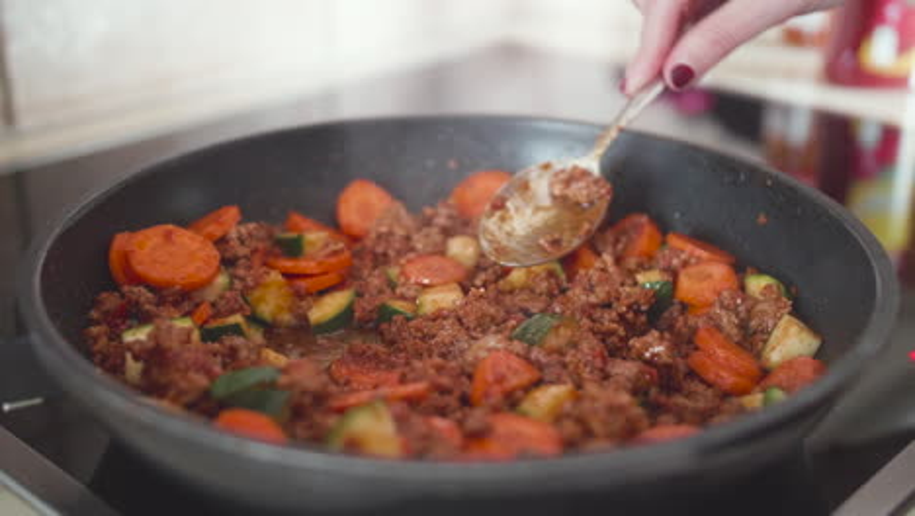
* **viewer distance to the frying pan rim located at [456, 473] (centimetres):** 37.8
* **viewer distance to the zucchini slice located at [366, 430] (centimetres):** 42.6
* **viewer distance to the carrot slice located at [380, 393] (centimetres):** 47.4
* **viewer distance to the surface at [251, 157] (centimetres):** 63.3
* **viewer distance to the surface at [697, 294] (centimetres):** 58.8
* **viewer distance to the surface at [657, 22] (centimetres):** 58.4
